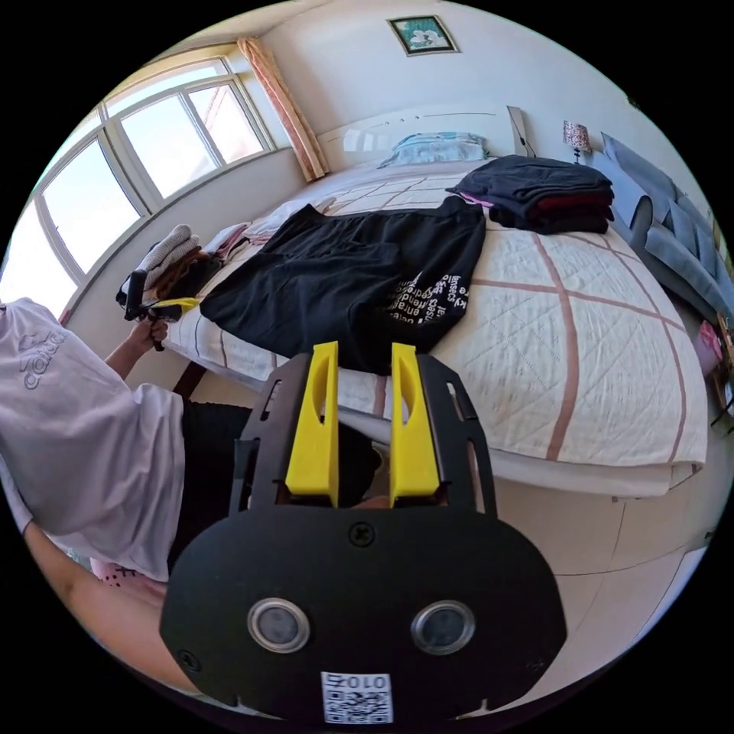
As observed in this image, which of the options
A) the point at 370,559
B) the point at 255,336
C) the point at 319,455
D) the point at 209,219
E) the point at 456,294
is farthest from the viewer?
the point at 209,219

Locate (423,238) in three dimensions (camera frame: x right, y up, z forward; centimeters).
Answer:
(9.2, 22.7, 31.1)

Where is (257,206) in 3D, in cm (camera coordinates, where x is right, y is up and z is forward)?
(-87.4, 132.1, 125.1)

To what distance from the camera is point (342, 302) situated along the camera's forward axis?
0.253 meters

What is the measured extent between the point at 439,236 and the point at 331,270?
0.620 feet

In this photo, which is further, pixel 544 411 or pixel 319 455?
pixel 544 411

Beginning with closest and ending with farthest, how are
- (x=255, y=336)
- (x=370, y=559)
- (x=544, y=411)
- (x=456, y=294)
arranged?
(x=370, y=559)
(x=544, y=411)
(x=456, y=294)
(x=255, y=336)

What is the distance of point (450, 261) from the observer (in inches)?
9.93

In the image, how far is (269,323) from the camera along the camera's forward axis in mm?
313

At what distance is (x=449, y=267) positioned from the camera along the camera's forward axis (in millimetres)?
248

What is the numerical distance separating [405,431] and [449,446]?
1.7 centimetres

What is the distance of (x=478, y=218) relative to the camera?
306mm

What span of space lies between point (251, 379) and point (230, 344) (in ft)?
0.311

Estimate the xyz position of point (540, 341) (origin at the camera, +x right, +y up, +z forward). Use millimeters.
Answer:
(164, 32, 164)

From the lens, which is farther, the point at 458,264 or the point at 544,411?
the point at 458,264

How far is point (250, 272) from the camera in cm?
43.1

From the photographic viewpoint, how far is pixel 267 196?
1287mm

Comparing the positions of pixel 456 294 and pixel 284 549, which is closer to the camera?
pixel 284 549

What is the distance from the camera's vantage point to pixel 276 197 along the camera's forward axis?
135.3cm

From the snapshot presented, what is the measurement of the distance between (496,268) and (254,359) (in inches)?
15.98

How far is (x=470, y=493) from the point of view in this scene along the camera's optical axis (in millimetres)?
57

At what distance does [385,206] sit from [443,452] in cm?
67.2

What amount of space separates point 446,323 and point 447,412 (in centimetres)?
15.4
